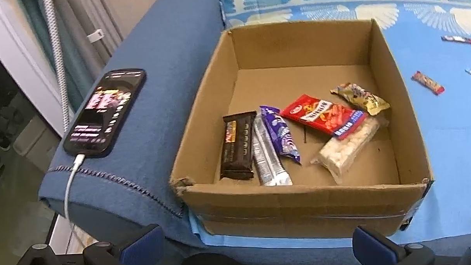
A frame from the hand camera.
<question>Putting the white rice bar near (349, 150) and the small red-brown bar near (427, 82) in a lunchbox without changing their sideways order in the image, on which side does the small red-brown bar near (427, 82) end up: right or left?</question>
<answer>right</answer>
<question>If the dark chocolate bar near (238, 146) and the lit phone got mixed up and traded places, where would the dark chocolate bar near (238, 146) sit relative to the lit phone afterward, left or right?</question>
<answer>left</answer>
<question>When the lit phone is pulled away from the white rice bar near (349, 150), which side of the lit phone goes first, right or left?</question>
<answer>left</answer>
<question>Which way, left or right in the camera view, would the purple bar near (281, 134) need to slide to close the horizontal gap with the gold wrapper?</question>
<answer>right</answer>
<question>Would a person facing the camera see the gold wrapper to the right of the dark chocolate bar near (238, 146)?</question>
<answer>no</answer>
<question>Scanning this image right to left, as in Arabic, would you reach the small red-brown bar near (427, 82) after or before the centre?</question>
<answer>before</answer>
